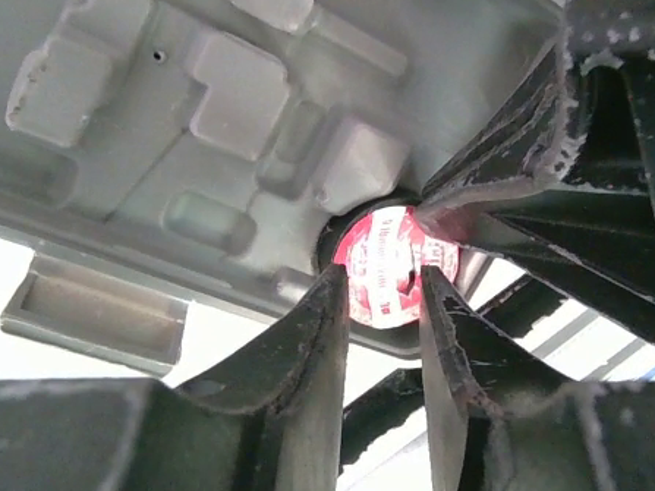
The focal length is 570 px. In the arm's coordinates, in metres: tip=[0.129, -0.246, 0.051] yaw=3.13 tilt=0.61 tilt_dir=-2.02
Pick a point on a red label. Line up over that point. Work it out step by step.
Red label: pixel (384, 249)
Where the gripper would land: (362, 246)
Offset right in the image ≈ 0.007 m
Offset up in the image ≈ -0.002 m
Image right, in the arm's axes = (cos(yaw), sin(yaw)) = (cos(3.13), sin(3.13)) = (-1.000, 0.012)
Image up, in the arm's axes = (-sin(yaw), cos(yaw)) = (-0.012, -1.000)
Move = offset right × image right + offset up × image up = 0.007 × (-1.000, 0.012) + (-0.002) × (-0.012, -1.000) = (-0.007, 0.002) m
New position = tip + move = (0.129, -0.246) + (-0.007, 0.002) = (0.122, -0.244) m
Distance to move = √((-0.007)² + 0.002²) = 0.007 m
Lined up to begin with (within 0.02 m)? 0.007 < 0.02, so yes
